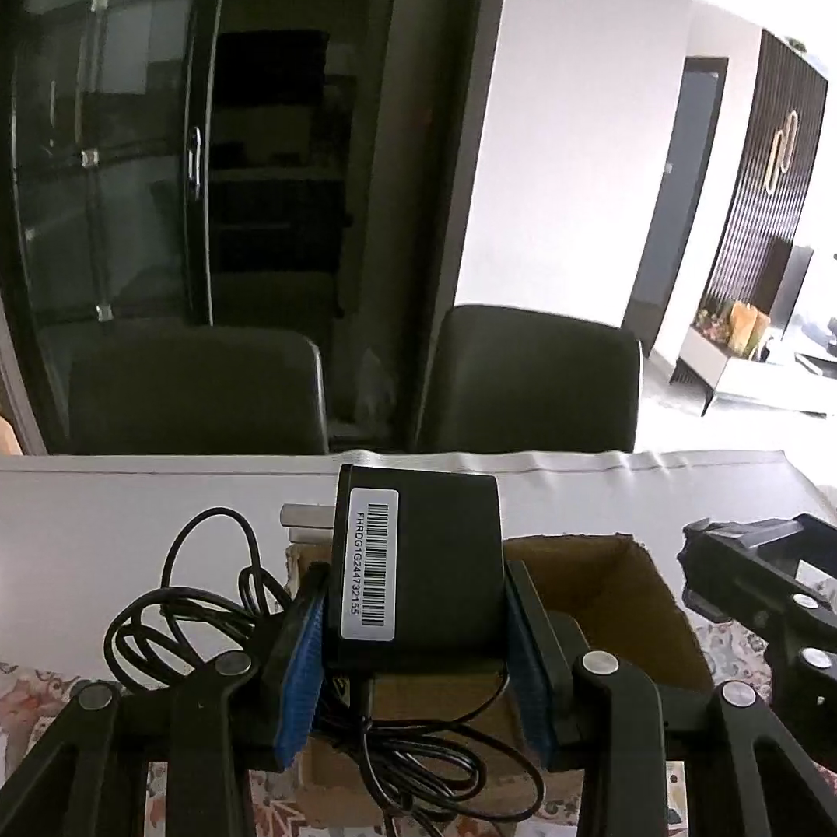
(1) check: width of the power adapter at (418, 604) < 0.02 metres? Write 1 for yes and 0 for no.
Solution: 0
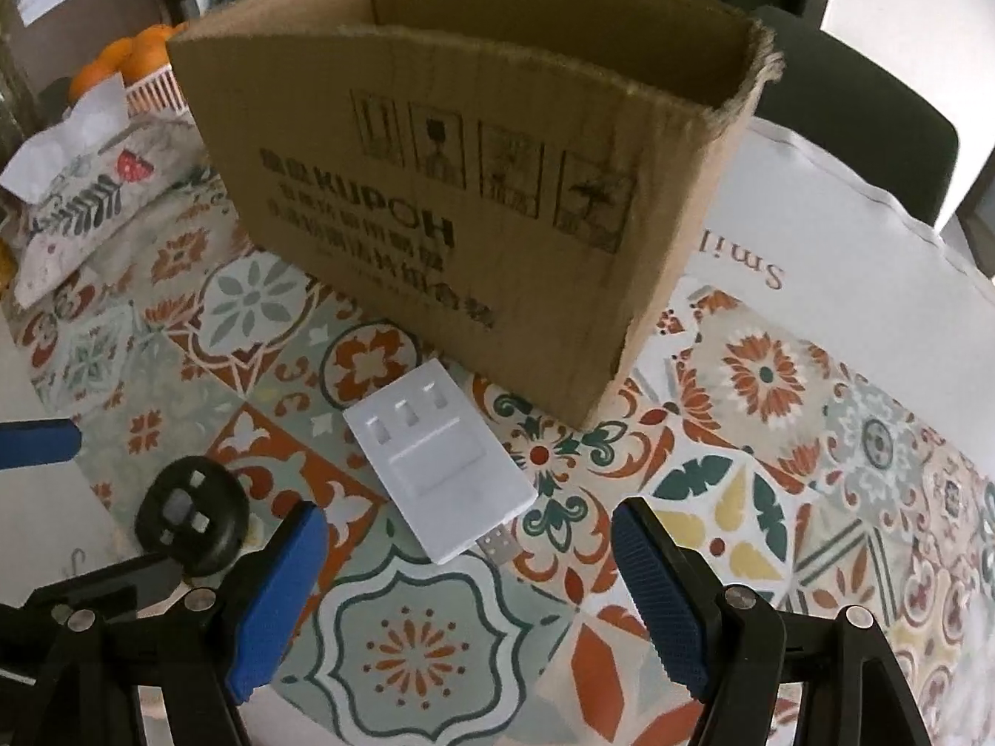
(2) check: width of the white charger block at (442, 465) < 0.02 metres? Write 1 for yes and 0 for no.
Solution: 0
